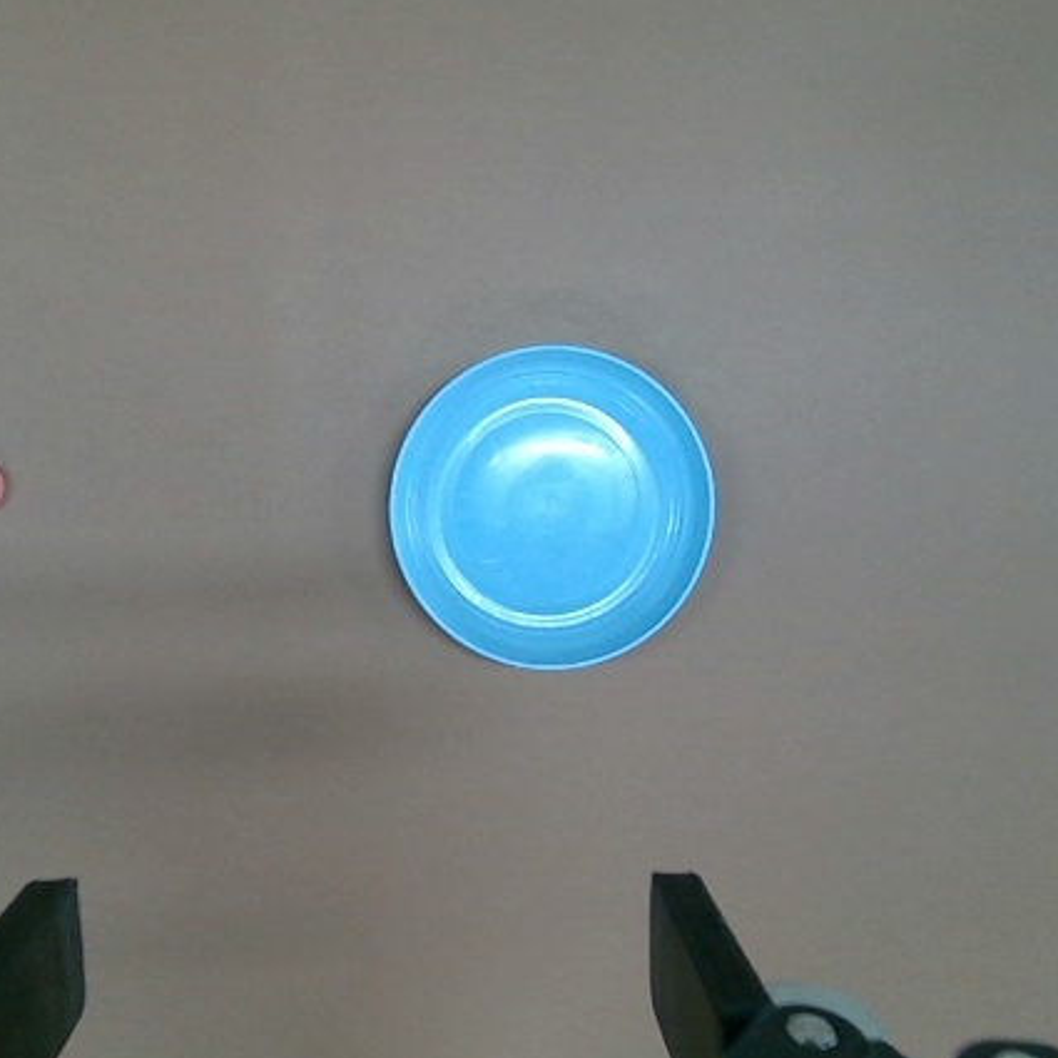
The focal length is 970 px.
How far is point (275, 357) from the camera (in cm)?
60.8
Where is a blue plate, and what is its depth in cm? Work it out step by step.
Location: (553, 494)
Opposite edges: (392, 507), (713, 507)
Span in the image = 713 - 392 = 321 px
Physical span ~ 19.7 cm
Depth = focal length * physical span / span in the image = 970 * 19.7 / 321 = 59.5 cm
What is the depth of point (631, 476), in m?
0.606
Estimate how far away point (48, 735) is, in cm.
62.9
